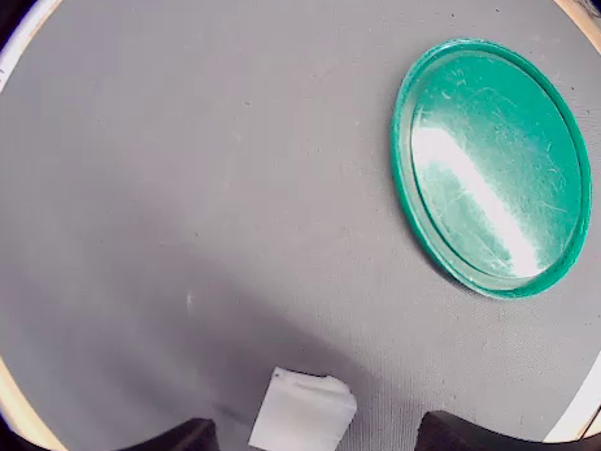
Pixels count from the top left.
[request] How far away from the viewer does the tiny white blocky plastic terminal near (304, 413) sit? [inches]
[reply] 3.3 in
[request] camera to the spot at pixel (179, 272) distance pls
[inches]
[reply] 3.9 in
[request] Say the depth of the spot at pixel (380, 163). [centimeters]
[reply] 9.8 cm
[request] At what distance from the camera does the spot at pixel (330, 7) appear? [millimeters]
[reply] 101 mm
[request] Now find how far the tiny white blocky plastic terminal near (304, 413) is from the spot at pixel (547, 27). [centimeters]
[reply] 19.3 cm
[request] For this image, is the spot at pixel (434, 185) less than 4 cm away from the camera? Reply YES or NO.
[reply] NO
